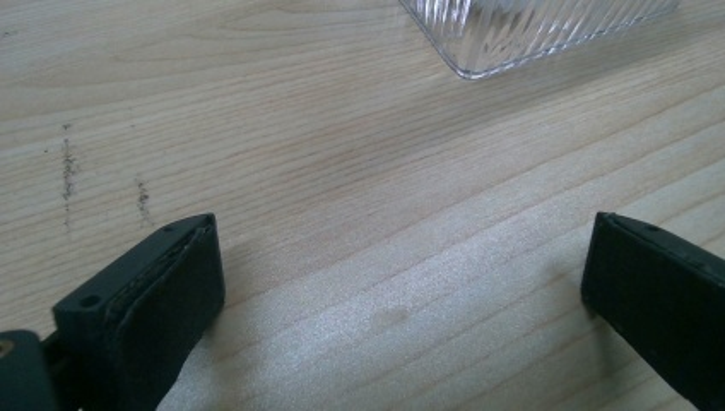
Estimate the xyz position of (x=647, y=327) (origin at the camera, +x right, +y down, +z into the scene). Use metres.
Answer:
(0.056, 0.024, 0.072)

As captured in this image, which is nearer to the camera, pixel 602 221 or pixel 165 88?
pixel 602 221

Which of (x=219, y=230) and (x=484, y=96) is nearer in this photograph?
(x=219, y=230)

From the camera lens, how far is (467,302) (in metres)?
0.10

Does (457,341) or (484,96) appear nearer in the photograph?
(457,341)

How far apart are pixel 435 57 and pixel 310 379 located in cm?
11.7

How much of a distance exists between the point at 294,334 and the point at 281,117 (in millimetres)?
71

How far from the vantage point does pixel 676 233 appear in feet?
0.36

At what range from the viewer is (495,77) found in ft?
0.44

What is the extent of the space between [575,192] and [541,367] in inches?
2.13

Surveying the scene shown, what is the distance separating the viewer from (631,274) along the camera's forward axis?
74mm

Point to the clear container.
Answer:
(529, 29)

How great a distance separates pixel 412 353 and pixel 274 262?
45mm

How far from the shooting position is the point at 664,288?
0.07 metres

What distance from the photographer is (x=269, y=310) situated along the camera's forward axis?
3.93 inches

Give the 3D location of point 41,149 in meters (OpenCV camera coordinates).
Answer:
(-0.105, -0.018, 0.121)

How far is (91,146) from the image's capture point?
121mm

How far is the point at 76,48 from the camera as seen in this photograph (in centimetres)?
14.0
